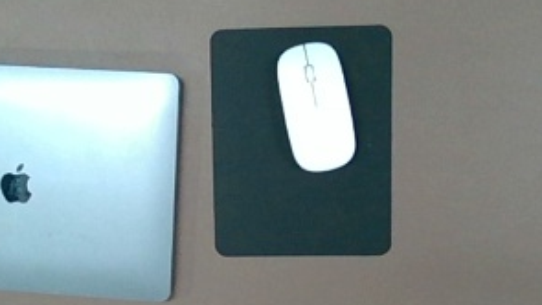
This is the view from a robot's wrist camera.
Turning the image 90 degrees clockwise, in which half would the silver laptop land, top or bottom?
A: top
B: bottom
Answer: A
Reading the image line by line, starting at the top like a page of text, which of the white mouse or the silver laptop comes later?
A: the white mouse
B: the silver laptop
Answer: B
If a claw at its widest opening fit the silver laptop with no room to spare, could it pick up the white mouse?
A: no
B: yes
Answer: B
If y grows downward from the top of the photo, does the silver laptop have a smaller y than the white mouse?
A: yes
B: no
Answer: B
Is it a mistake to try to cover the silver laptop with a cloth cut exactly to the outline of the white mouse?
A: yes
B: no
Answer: A
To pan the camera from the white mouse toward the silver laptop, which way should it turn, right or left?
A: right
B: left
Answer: B
